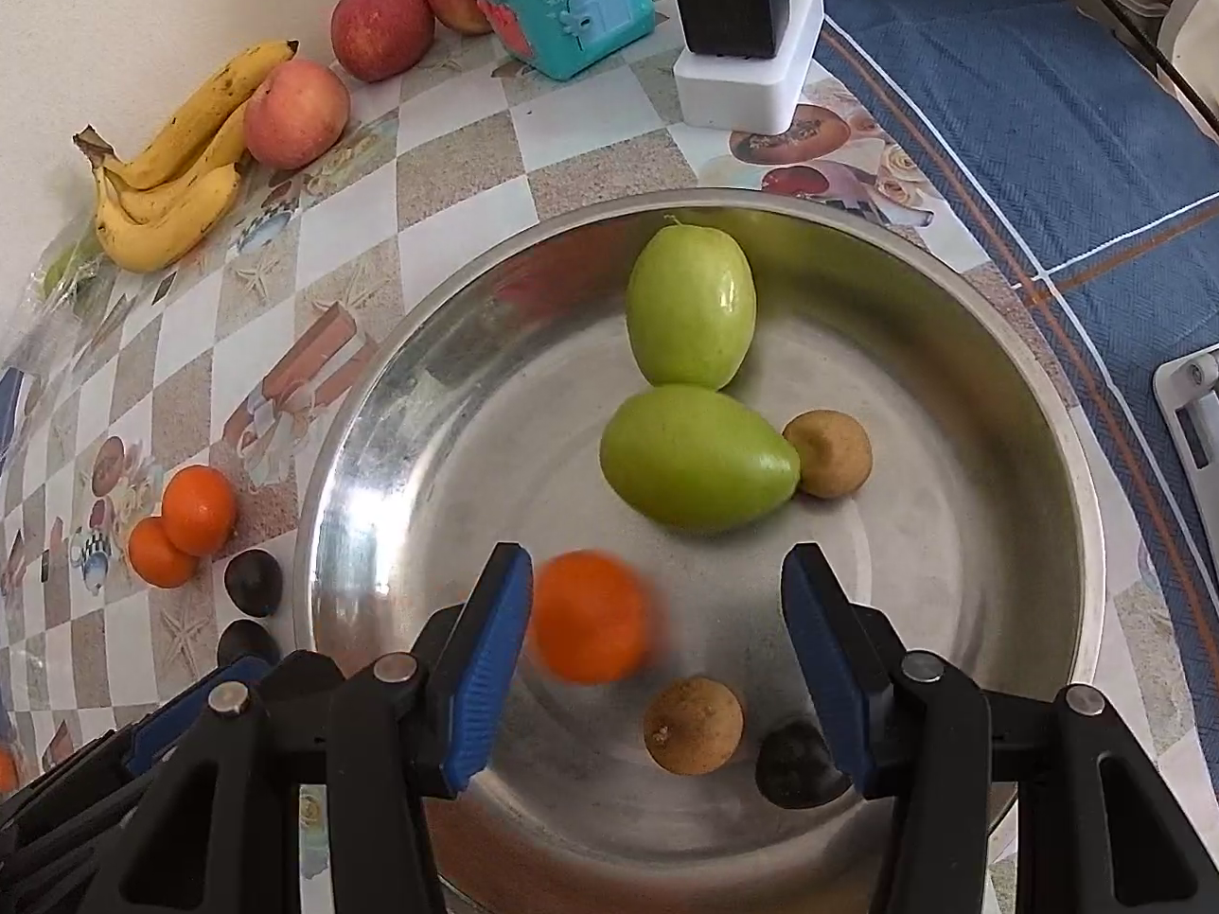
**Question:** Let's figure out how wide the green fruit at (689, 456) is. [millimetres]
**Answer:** approx. 49 millimeters

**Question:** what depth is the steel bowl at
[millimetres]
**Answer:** approx. 131 millimeters

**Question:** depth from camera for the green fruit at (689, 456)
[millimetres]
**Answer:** approx. 141 millimeters

